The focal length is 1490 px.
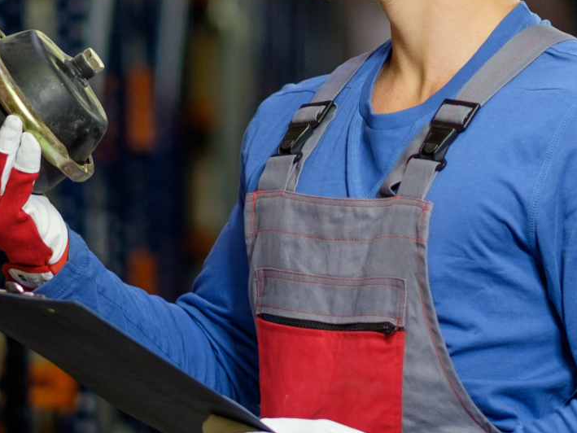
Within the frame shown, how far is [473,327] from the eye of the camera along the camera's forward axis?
1744 mm

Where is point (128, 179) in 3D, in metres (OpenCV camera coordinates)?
(-0.51, -0.12, 4.81)

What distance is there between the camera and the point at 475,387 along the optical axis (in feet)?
5.73

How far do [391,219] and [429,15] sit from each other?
0.33 meters

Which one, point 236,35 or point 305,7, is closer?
point 236,35

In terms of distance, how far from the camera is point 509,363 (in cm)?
176

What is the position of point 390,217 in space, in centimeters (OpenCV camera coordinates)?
(12, 0, 172)

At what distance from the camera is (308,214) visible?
1.79 meters

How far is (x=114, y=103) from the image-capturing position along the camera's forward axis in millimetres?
4938

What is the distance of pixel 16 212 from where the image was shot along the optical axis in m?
1.77

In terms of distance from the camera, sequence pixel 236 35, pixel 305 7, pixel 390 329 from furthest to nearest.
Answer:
pixel 305 7
pixel 236 35
pixel 390 329

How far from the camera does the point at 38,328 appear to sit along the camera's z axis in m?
1.69

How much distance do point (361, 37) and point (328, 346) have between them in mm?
15520

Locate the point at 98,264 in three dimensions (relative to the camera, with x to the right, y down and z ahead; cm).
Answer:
(-25, 6, 199)

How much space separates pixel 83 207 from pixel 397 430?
2.45 m

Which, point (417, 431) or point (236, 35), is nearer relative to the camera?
point (417, 431)

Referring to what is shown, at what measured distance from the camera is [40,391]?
411 cm

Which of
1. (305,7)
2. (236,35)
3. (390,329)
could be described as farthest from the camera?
(305,7)

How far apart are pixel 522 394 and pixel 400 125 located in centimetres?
36

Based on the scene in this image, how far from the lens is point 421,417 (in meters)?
1.73

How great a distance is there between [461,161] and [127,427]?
12.5ft

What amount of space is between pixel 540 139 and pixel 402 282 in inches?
9.1
